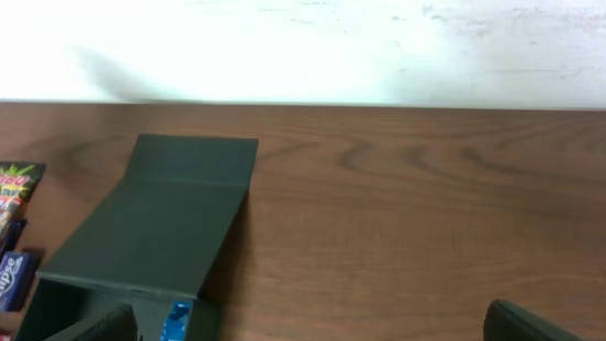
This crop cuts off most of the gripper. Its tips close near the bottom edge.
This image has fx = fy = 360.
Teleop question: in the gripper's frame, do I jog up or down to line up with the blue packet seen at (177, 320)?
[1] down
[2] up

1

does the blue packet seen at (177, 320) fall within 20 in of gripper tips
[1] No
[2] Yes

2

